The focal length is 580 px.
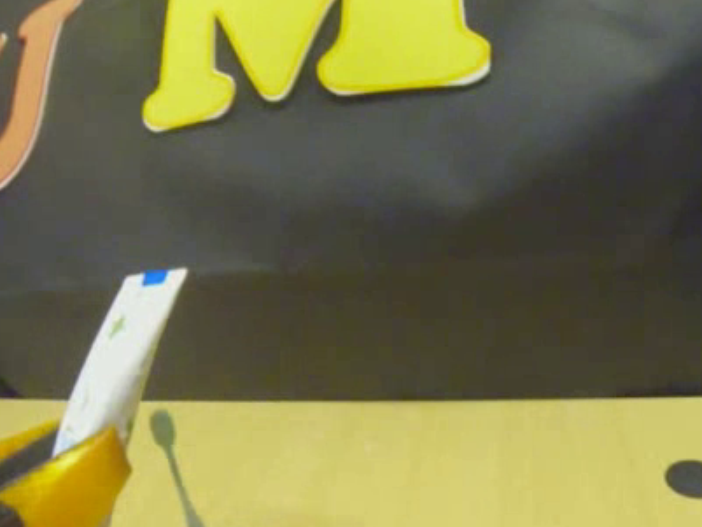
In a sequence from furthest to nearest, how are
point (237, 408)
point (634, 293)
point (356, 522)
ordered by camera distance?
point (237, 408), point (634, 293), point (356, 522)

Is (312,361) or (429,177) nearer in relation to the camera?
(429,177)

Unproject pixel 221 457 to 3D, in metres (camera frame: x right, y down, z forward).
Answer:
(-0.132, 0.194, 0.516)

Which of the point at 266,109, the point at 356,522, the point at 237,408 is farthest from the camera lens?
the point at 237,408

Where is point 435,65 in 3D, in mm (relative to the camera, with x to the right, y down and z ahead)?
(53, -189, 455)

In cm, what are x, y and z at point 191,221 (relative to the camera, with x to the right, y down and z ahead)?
(-16.0, -5.6, 56.5)

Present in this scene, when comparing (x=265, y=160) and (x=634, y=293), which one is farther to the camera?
(x=265, y=160)

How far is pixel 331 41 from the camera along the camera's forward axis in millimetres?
481

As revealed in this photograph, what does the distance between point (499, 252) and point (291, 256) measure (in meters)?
0.19

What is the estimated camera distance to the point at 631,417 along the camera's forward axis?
1.494 ft

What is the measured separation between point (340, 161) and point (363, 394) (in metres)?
0.26

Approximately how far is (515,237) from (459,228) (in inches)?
1.85

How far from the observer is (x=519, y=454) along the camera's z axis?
43.4 centimetres

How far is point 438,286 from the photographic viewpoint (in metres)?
0.51

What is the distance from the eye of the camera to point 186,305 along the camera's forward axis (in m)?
0.60

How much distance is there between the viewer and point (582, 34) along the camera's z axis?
40.9cm

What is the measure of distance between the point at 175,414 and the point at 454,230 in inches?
15.24

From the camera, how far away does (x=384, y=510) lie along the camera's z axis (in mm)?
397

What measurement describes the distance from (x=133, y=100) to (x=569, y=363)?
544 millimetres

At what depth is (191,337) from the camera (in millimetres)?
609

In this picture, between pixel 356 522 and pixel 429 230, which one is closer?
pixel 356 522

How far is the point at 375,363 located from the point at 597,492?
0.26m

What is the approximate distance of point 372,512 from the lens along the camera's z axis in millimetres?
398
